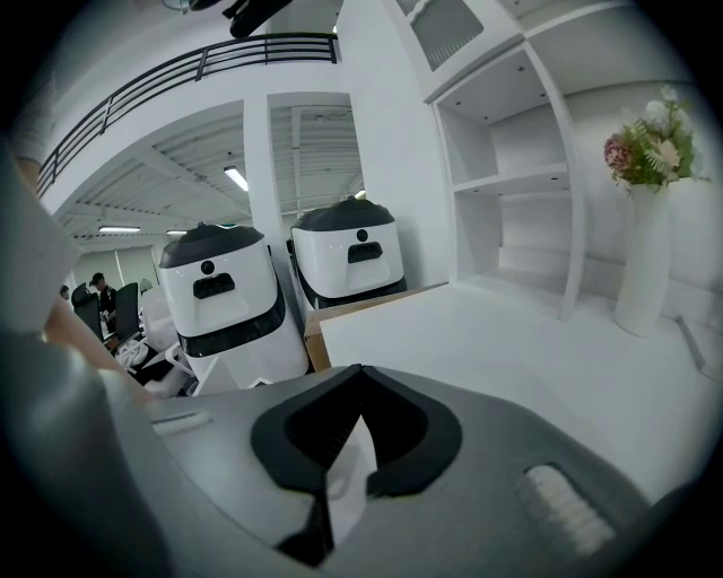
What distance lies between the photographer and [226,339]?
585 millimetres

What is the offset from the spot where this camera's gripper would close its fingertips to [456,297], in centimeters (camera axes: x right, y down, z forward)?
(22.6, -2.5, 25.2)

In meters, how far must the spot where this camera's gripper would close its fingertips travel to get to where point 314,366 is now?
0.456

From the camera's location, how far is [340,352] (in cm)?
24.9

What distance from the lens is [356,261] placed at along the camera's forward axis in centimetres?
73.1

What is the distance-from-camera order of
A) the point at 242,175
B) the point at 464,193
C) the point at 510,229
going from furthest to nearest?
the point at 242,175, the point at 510,229, the point at 464,193

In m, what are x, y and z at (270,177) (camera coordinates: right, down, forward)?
(-0.712, -0.851, 1.136)

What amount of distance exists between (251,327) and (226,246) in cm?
34.8

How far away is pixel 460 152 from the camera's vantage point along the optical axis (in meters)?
0.335

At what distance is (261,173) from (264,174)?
0.031 meters

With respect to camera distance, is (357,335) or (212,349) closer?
(357,335)

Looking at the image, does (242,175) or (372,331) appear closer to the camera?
(372,331)

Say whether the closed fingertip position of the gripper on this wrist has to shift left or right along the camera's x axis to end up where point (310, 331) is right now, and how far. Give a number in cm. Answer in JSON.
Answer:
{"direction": "left", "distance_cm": 13.8}

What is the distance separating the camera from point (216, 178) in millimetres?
2342

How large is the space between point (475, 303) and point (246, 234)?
2.744 ft

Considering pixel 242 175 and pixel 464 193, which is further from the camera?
pixel 242 175

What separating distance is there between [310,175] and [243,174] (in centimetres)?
150.7

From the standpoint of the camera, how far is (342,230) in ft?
2.225

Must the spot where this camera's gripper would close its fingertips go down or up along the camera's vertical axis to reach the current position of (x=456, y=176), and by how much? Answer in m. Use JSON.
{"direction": "up", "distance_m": 0.319}

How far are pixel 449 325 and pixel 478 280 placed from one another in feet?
0.732

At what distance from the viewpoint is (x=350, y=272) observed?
72.8cm

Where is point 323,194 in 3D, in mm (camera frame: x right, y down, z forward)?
(-983, -2416, 4214)

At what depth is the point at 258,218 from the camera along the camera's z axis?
3.873 feet

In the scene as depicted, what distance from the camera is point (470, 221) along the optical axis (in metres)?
0.389

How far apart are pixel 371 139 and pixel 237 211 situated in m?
4.944

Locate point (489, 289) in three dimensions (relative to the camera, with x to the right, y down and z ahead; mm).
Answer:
(297, 10, 339)

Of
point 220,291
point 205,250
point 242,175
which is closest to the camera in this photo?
point 205,250
